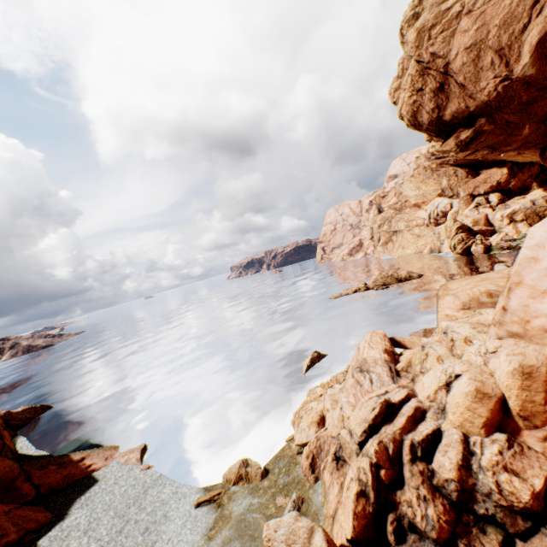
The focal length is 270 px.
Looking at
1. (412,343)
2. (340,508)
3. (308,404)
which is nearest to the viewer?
(340,508)

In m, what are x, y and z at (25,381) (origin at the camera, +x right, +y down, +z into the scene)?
(-53.16, 23.15, 58.56)

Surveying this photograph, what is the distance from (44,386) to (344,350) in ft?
180

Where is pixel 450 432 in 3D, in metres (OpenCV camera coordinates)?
(5.74, 5.14, 8.86)

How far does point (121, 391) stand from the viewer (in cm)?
3541

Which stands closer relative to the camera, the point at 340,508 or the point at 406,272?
the point at 340,508

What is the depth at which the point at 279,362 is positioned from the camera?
30.0m

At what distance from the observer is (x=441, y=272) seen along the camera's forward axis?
49.8 meters

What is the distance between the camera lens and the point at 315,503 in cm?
1146

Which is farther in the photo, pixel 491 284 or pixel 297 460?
pixel 297 460

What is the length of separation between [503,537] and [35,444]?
123 feet

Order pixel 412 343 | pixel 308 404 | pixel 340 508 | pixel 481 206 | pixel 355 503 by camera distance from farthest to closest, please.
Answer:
pixel 481 206
pixel 308 404
pixel 412 343
pixel 340 508
pixel 355 503

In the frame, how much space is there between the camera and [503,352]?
332 inches

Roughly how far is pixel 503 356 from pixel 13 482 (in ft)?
85.1

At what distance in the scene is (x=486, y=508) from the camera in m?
7.89

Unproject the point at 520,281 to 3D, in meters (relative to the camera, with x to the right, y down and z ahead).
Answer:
(7.39, 0.24, 8.16)

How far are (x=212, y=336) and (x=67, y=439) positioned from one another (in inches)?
1045

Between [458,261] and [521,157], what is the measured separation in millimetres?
20115

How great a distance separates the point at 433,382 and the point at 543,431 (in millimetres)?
3064

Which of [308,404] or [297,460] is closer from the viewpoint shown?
[297,460]

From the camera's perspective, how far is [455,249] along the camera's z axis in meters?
57.7

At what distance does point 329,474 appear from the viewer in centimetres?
1123

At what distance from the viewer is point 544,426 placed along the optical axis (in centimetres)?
785
